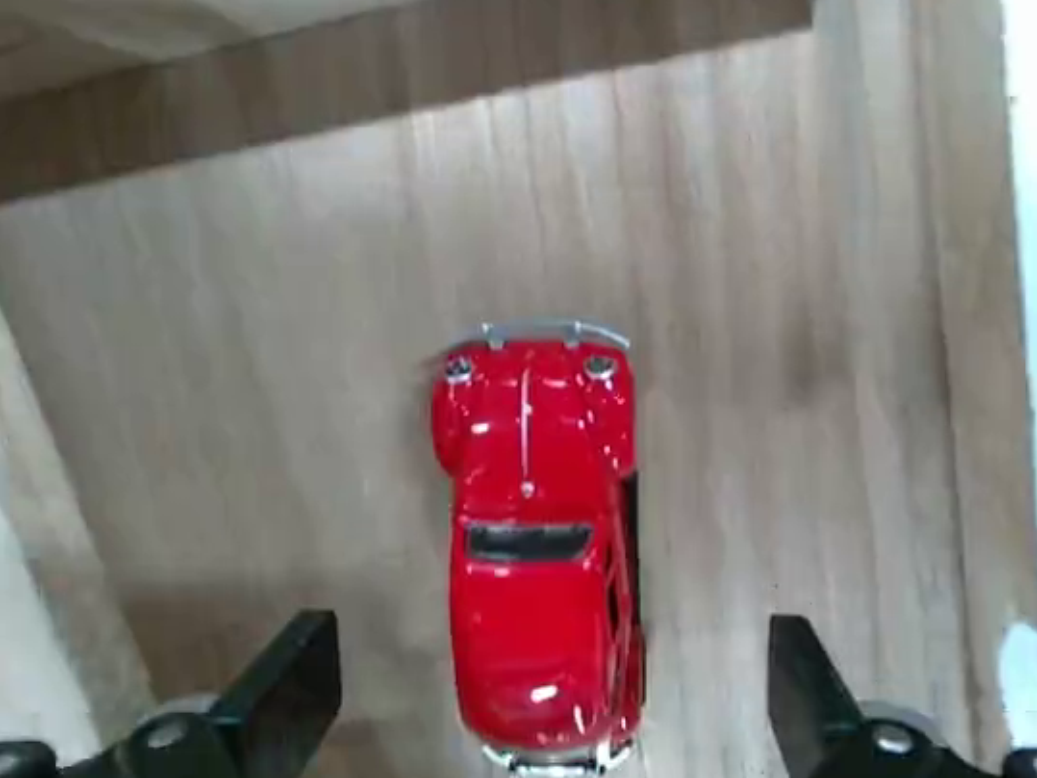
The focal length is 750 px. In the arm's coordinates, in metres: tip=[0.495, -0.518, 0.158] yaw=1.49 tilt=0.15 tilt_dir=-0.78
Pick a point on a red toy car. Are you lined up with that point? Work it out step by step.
Red toy car: at (535, 559)
Spot straight below the gripper: (558, 626)
Error right in the image ≈ -0.004 m
Error up in the image ≈ 0.019 m
Image right, in the arm's axes = (cos(yaw), sin(yaw)) = (cos(1.49), sin(1.49)) = (0.081, 0.997)
Image up, in the arm's axes = (-sin(yaw), cos(yaw)) = (-0.997, 0.081)
Move = error right * image right + error up * image up = -0.004 * (0.081, 0.997) + 0.019 * (-0.997, 0.081) = (-0.019, -0.002) m
New position = tip + move = (0.495, -0.518) + (-0.019, -0.002) = (0.476, -0.520) m
Length of the move = sqrt((-0.019)^2 + (-0.002)^2) = 0.019 m
Lined up (within 0.02 m)? 0.019 < 0.02, so yes
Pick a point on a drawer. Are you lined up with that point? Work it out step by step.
Drawer: at (749, 295)
Spot straight below the gripper: (558, 626)
Error right in the image ≈ 0.039 m
Error up in the image ≈ 0.065 m
Image right, in the arm's axes = (cos(yaw), sin(yaw)) = (cos(1.49), sin(1.49)) = (0.081, 0.997)
Image up, in the arm's axes = (-sin(yaw), cos(yaw)) = (-0.997, 0.081)
Move = error right * image right + error up * image up = 0.039 * (0.081, 0.997) + 0.065 * (-0.997, 0.081) = (-0.062, 0.044) m
New position = tip + move = (0.495, -0.518) + (-0.062, 0.044) = (0.433, -0.474) m
Length of the move = sqrt((-0.062)^2 + 0.044^2) = 0.076 m
Lined up (within 0.02 m)? 0.076 >= 0.02, so no
